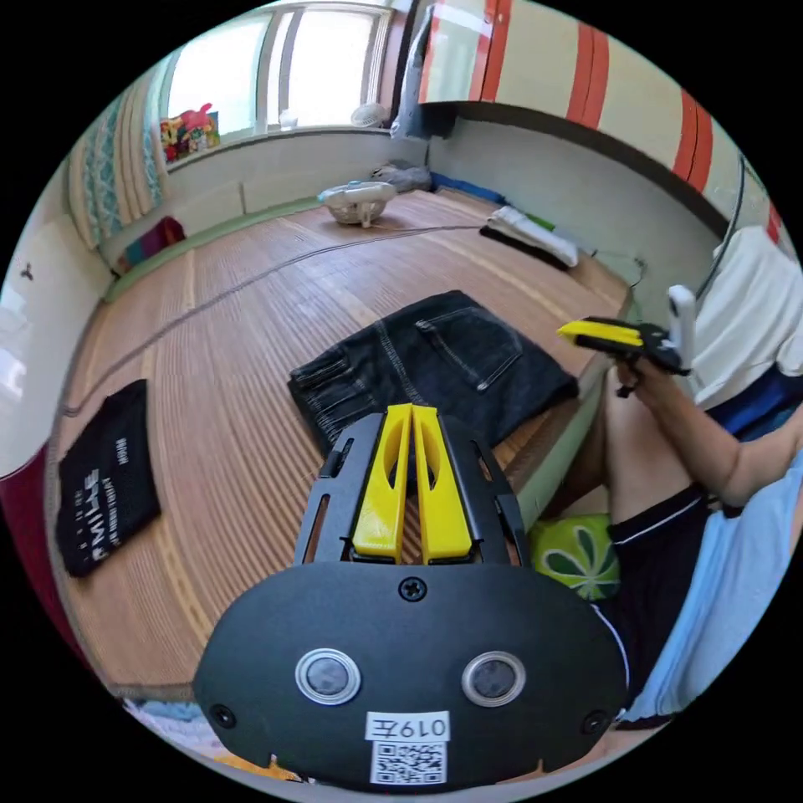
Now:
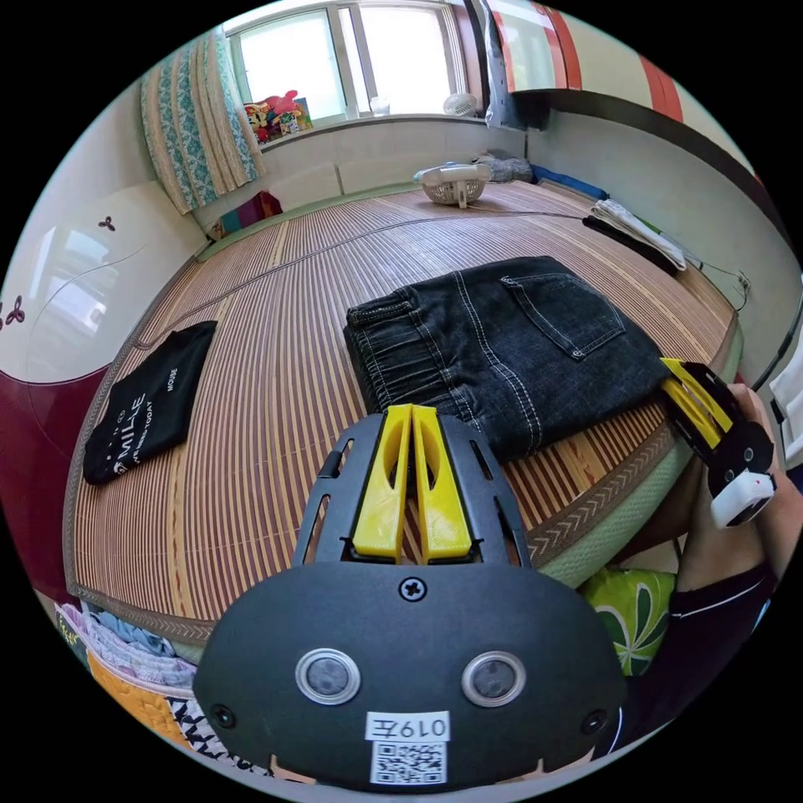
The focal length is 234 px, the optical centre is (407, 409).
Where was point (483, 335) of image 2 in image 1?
[406, 380]
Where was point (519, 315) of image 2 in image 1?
[434, 355]
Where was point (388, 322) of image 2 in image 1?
[329, 382]
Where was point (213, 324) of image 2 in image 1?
[143, 382]
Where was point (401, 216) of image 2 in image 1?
[309, 242]
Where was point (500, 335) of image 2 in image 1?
[420, 376]
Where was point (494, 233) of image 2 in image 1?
[400, 258]
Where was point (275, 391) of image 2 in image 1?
[238, 450]
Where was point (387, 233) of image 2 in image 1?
[299, 266]
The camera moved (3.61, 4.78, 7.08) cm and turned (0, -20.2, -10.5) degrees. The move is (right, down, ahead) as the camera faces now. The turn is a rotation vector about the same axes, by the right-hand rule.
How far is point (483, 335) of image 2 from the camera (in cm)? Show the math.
Same point in image 1: (406, 380)
Lens distortion: small
Without the rotation = (406, 380) rotated by (0, 20.2, 10.5) degrees = (497, 386)
Disparity in y = 386 − 335 = 51 px
Pixels from centre = 386 − 409 = -23 px
Depth = (focal length × move down − pixels from centre × move ahead) ÷ disparity = (234 × 4.78 − (-23) × 7.08) ÷ 51 = (1118.52 − (-162.84)) ÷ 51 = 1281.36 ÷ 51 = 25.1 cm
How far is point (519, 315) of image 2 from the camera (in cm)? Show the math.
Same point in image 1: (434, 355)
Lens distortion: too large to triangulate
Estimated depth ≈ 26.3 cm
